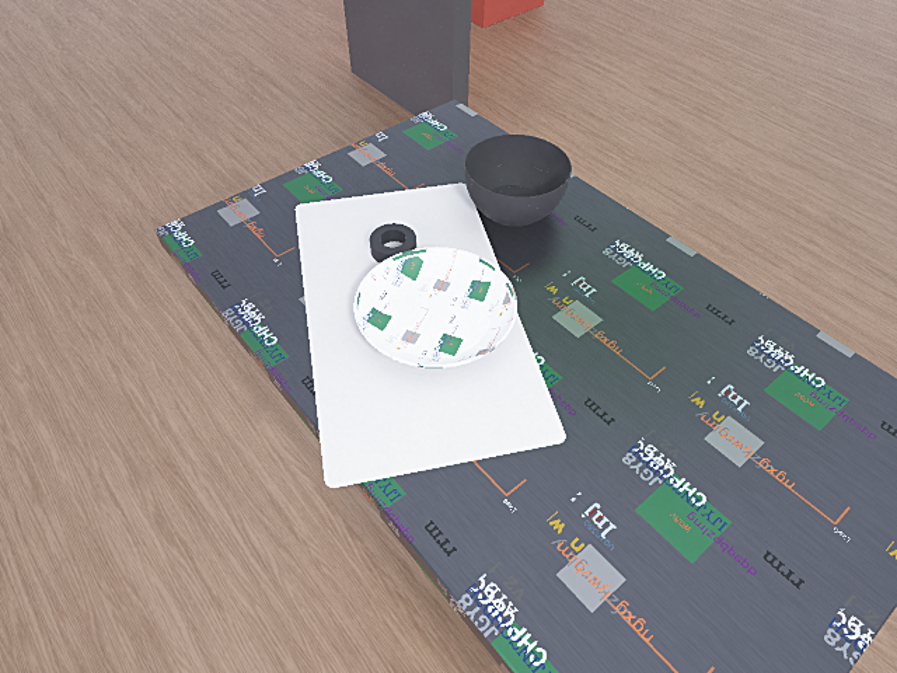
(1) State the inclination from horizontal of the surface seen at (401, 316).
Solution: 0°
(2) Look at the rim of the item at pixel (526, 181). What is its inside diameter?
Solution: 13.1 cm
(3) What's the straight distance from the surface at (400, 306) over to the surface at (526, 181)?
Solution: 27.6 cm
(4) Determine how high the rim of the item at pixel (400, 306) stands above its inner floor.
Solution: 2.2 cm
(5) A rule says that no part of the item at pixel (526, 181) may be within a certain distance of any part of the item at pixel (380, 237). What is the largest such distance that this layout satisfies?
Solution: 8.5 cm
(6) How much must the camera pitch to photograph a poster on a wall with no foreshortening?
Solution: 50°
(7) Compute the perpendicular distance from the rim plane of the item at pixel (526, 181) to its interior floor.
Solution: 6.3 cm
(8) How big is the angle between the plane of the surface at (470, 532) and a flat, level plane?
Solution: 0°
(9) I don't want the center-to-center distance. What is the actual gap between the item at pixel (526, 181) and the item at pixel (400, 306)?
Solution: 6.8 cm
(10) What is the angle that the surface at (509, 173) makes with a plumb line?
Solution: 34°
